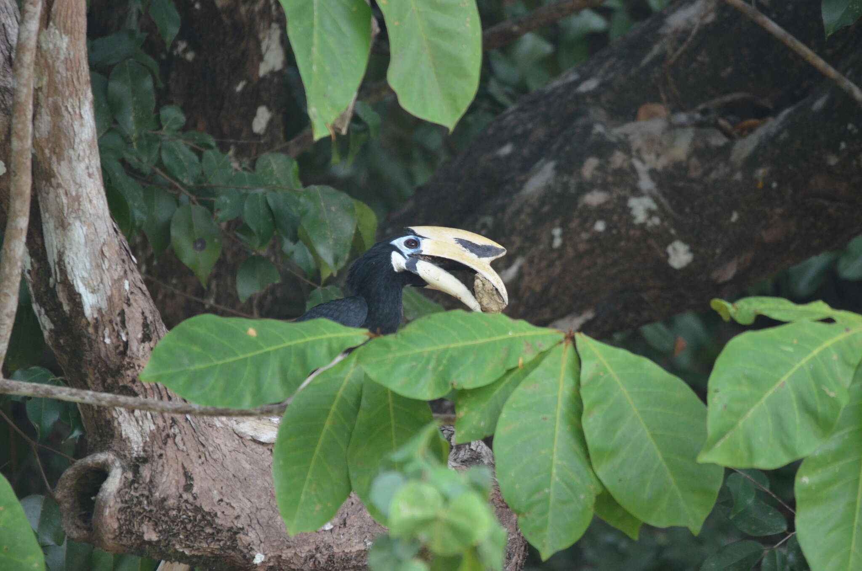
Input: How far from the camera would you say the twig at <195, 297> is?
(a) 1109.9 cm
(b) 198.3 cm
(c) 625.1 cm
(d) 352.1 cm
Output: (b) 198.3 cm
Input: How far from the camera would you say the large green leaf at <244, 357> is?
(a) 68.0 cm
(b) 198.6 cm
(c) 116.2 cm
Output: (c) 116.2 cm
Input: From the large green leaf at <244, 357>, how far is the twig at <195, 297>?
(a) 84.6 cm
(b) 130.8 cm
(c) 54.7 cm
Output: (a) 84.6 cm
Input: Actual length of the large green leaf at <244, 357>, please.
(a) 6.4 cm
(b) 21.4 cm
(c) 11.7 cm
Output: (b) 21.4 cm
